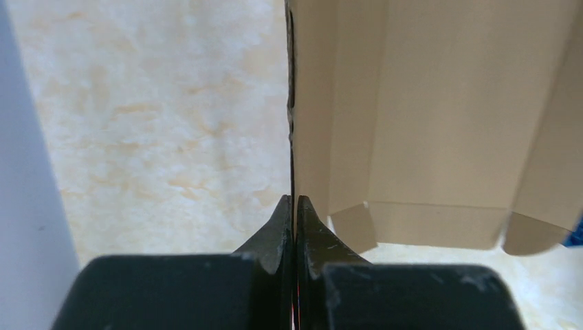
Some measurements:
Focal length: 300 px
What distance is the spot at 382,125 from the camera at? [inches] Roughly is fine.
Around 14 in
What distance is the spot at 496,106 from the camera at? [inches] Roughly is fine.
Around 13 in
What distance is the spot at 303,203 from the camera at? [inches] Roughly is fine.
Around 5 in
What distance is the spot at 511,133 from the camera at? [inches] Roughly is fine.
Around 13 in
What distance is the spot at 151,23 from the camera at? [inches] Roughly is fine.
Around 15 in
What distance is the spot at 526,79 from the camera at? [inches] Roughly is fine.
Around 12 in
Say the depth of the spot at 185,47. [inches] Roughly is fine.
Around 15 in
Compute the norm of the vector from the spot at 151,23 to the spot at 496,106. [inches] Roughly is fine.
Around 17 in
